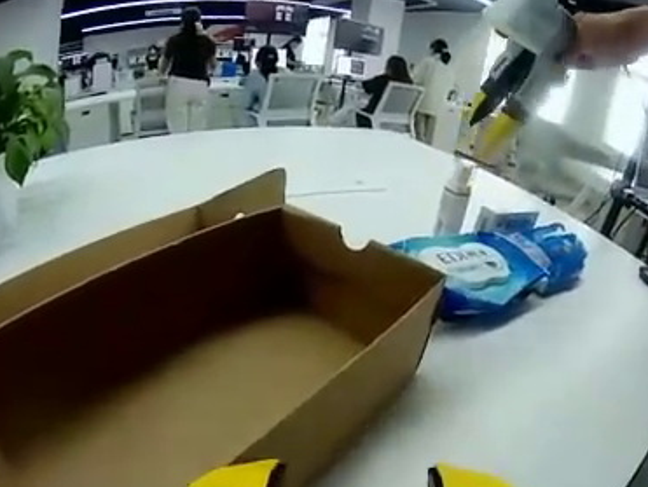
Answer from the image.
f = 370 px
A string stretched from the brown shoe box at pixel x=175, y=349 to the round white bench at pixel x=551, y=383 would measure 322 millimeters.
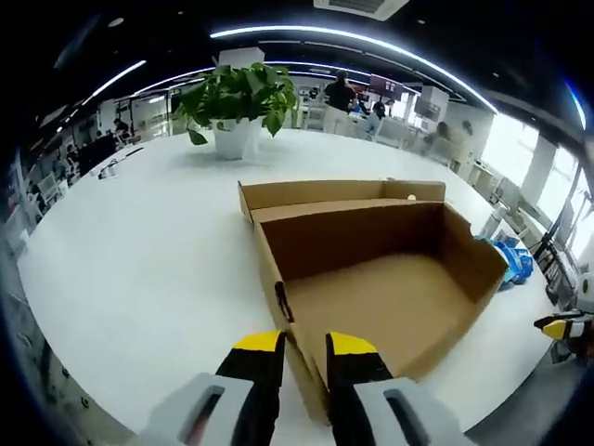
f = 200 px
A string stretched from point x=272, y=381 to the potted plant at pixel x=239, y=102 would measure 504 millimeters.
